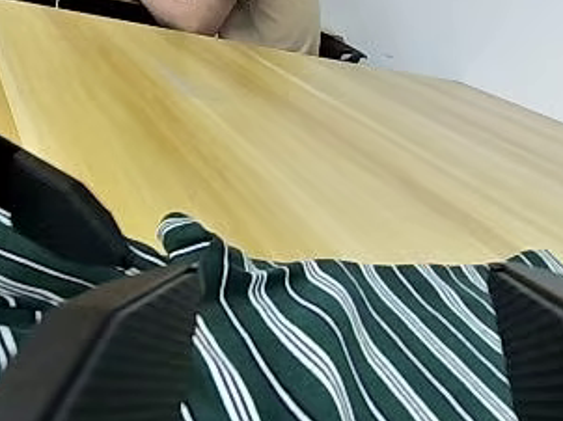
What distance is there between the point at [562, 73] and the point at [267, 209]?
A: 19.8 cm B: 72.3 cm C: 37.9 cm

B

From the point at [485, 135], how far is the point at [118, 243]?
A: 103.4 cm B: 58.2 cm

B

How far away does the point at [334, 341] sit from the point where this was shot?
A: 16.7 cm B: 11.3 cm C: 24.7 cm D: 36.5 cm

C

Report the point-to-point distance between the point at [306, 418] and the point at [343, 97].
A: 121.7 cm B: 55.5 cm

B

